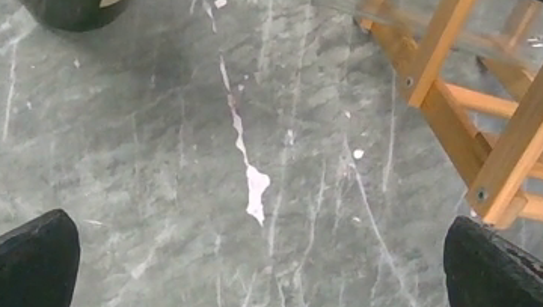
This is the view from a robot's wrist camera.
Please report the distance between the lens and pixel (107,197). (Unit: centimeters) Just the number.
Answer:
39.3
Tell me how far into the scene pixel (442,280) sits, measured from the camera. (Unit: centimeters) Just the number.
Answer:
47.0
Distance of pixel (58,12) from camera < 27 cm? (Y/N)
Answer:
N.
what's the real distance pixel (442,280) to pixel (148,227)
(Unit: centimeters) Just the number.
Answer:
21.6
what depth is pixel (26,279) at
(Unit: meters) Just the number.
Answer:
0.121
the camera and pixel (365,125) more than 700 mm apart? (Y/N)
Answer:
N.
